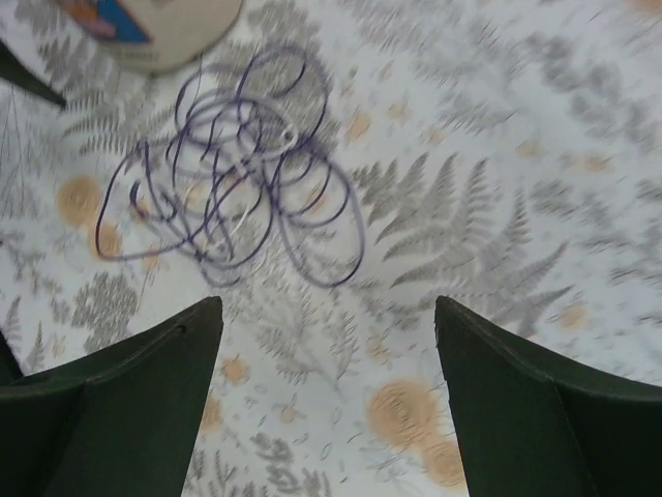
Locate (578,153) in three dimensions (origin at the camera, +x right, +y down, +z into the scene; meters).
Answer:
(0.156, -0.062, 0.253)

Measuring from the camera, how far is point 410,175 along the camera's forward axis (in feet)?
0.891

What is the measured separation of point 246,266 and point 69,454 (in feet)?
0.747

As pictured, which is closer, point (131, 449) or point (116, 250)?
point (131, 449)

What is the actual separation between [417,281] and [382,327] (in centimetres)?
3.8

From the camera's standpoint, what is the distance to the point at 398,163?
273 mm

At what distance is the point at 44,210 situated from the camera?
32.3 cm

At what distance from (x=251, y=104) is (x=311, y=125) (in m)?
0.049

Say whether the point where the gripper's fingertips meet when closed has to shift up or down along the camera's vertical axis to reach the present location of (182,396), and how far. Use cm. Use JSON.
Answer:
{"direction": "down", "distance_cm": 1.9}

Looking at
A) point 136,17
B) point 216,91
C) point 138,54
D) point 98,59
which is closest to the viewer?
point 136,17

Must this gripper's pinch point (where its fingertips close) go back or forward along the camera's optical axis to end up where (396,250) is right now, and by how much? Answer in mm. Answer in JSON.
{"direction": "forward", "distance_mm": 121}

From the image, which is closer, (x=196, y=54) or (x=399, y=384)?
(x=399, y=384)

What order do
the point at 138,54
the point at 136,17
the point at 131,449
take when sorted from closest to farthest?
the point at 131,449 → the point at 136,17 → the point at 138,54

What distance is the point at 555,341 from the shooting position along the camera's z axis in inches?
9.81

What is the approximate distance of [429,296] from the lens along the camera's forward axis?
0.265 metres

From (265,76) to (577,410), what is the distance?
11.49 inches

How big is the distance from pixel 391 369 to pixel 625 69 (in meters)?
0.239

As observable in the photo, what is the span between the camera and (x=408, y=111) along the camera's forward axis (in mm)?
274

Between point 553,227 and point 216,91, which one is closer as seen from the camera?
point 553,227

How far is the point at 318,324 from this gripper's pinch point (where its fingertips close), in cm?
13.2

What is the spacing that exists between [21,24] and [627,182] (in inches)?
18.71

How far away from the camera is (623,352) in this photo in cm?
24.2

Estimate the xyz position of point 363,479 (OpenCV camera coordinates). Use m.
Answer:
(0.021, 0.149, 0.265)

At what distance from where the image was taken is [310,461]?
27.3cm

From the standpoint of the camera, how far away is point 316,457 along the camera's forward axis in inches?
10.71

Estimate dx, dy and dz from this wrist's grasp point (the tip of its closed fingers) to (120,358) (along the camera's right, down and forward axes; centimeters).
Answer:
(-4.4, 0.4, -6.2)

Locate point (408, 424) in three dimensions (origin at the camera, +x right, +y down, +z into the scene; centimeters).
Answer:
(5.0, 11.1, 26.2)
